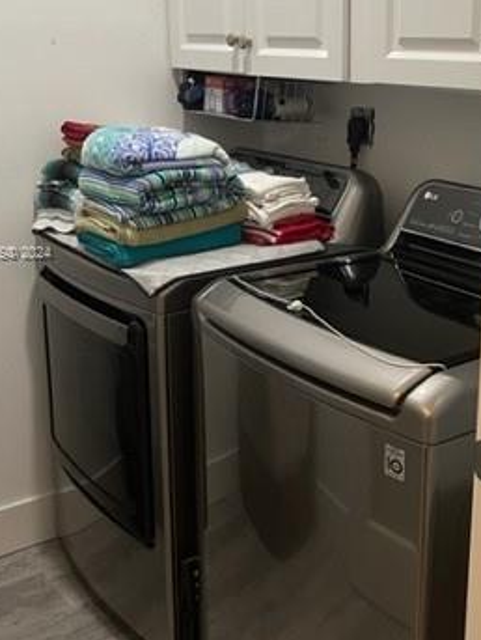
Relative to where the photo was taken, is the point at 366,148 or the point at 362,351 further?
the point at 366,148

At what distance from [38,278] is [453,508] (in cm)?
146

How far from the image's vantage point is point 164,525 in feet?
6.54

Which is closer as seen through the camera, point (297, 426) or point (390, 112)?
point (297, 426)

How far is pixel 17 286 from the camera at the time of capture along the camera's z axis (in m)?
2.46

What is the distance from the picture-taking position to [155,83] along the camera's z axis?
98.6 inches

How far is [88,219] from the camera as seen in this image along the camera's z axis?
2.05 meters

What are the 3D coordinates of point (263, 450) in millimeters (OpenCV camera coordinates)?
(43, 236, 1637)

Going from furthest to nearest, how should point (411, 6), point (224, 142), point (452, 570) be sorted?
point (224, 142), point (411, 6), point (452, 570)

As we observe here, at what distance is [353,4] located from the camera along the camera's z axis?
183 cm

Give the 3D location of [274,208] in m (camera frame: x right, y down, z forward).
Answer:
(0.08, -0.27, 2.10)

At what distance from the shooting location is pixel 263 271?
190 centimetres

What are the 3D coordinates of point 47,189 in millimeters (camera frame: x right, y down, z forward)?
(-513, -350, 2375)

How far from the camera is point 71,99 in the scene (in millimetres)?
2396

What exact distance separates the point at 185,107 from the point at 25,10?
1.68 feet

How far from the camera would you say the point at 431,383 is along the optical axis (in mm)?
1307

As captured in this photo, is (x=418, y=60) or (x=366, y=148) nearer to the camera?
(x=418, y=60)

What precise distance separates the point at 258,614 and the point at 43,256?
1.07m

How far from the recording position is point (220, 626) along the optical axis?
1.91m

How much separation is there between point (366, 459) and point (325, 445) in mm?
100

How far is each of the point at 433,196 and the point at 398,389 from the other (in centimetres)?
81

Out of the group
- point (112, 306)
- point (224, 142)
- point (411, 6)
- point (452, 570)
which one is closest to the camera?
point (452, 570)

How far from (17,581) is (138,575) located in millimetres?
549
